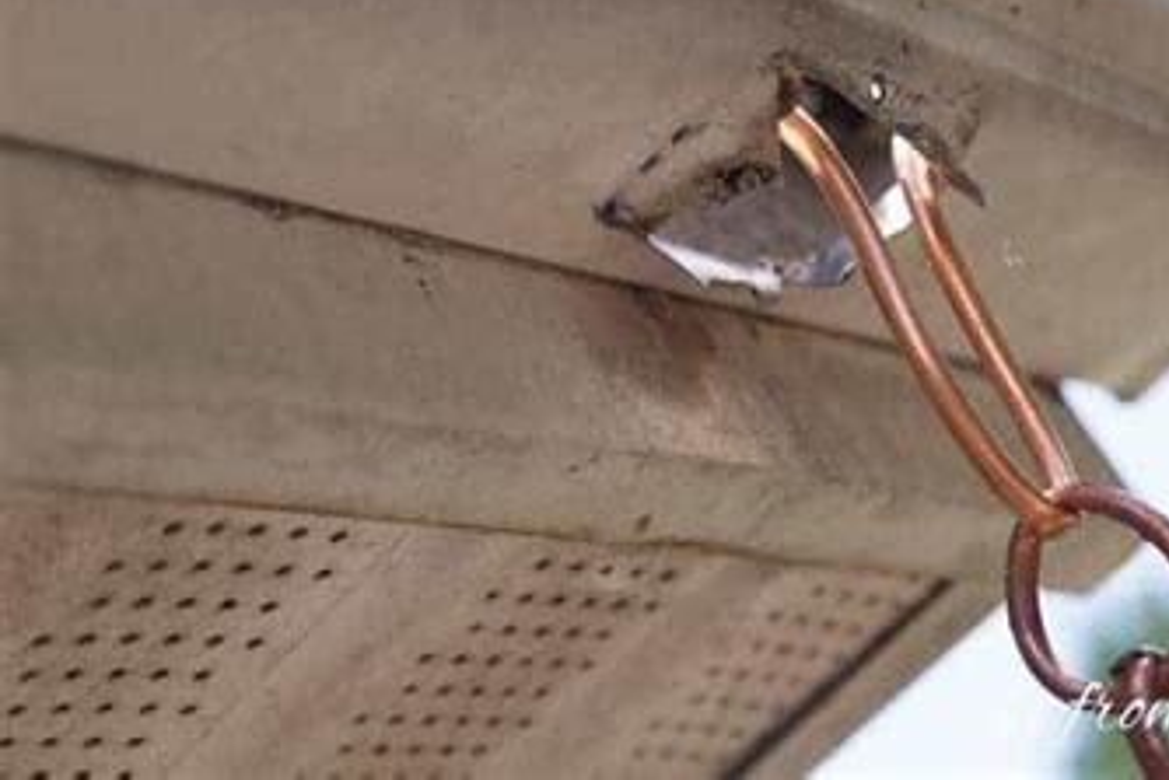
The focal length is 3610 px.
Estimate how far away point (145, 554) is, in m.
0.76
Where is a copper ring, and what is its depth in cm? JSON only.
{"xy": [1156, 540], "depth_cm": 73.1}
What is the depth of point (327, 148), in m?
0.77
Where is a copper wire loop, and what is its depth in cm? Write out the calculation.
Location: (911, 323)
Opposite edges: (789, 113), (1048, 533)
Size in pixels = sqrt((1048 - 789)^2 + (533 - 113)^2) = 493 px
Physical size ≈ 10.9 cm
Distance from the camera = focal length * physical size / size in pixels = 3610 * 10.9 / 493 = 79.8 cm
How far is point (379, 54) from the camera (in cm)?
75.6
